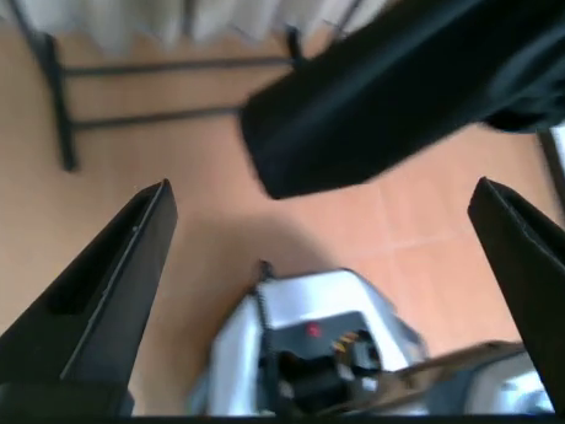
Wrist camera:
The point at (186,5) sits 114 centimetres from the camera.
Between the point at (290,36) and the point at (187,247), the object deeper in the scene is the point at (290,36).
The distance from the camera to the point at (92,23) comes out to 109 centimetres.
